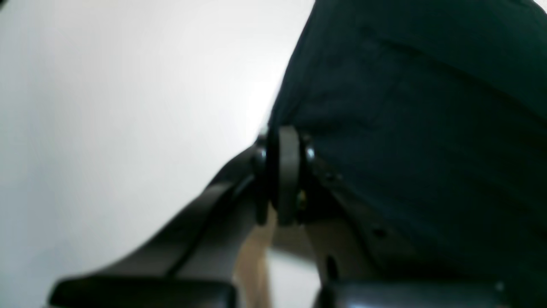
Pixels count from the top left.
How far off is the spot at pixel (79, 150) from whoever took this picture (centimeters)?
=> 16.2cm.
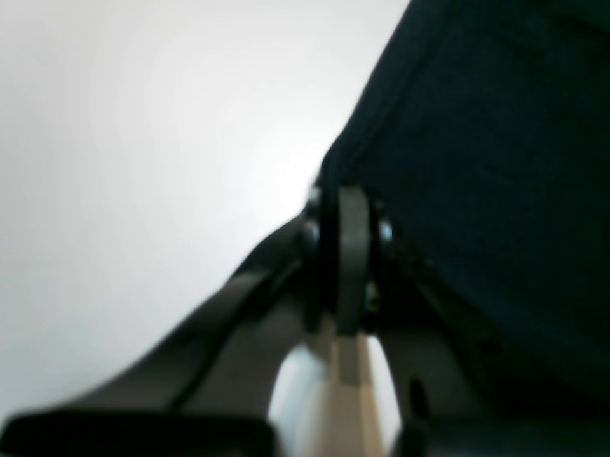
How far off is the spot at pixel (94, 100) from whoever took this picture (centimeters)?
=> 12.7cm.
